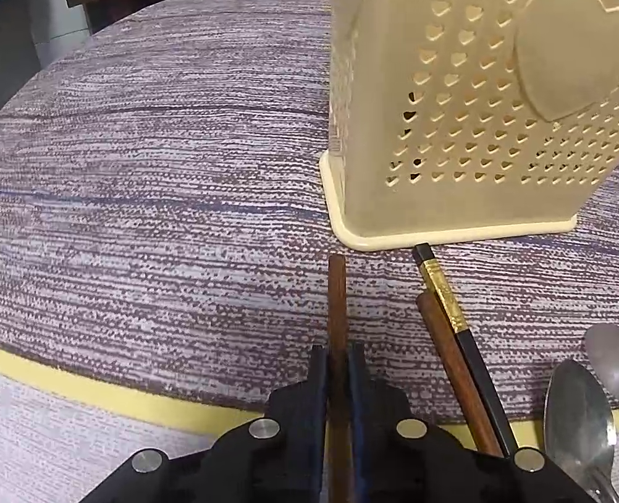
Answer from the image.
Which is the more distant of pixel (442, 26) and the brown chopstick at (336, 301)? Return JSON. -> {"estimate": "brown chopstick at (336, 301)"}
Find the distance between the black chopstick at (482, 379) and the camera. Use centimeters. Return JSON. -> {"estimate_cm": 12.0}
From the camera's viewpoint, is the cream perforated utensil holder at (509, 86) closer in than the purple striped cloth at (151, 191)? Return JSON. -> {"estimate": true}
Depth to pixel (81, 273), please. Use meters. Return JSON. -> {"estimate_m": 0.148}
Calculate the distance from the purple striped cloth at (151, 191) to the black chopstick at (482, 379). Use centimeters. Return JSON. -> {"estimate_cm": 16.7}
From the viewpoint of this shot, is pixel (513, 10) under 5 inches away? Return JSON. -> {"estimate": true}
